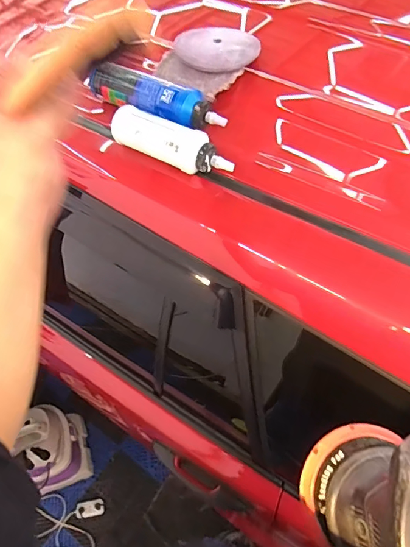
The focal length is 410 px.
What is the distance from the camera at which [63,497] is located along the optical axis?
1.921 metres

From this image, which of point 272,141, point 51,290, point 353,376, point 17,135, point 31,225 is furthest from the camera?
point 272,141

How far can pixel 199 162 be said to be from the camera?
1.930 ft

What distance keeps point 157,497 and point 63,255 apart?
1.221 metres

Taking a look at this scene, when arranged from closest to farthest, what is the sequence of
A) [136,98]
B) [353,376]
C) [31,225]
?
[31,225] < [136,98] < [353,376]

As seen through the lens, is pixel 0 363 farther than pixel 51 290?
No

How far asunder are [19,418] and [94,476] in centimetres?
189.1

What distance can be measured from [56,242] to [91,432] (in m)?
1.003

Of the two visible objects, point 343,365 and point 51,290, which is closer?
point 343,365

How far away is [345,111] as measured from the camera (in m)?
2.484

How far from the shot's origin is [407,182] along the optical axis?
2330mm

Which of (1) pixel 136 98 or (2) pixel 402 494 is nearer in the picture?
(2) pixel 402 494

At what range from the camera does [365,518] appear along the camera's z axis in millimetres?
318

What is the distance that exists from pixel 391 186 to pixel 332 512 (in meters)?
2.356

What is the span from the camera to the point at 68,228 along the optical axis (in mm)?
1822

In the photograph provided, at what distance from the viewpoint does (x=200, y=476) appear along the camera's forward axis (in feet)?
3.179

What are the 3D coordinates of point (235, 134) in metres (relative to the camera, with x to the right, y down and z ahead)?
(0.185, -0.833, 2.483)

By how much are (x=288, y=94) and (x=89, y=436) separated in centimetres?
221.6

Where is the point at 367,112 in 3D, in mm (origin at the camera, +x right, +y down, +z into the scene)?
(965, -950, 2446)

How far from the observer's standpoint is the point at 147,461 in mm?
2000

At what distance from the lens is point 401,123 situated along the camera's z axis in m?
2.393

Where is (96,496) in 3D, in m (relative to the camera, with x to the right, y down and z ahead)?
(-0.523, 1.071, 1.988)

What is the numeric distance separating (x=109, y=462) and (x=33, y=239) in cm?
198.0
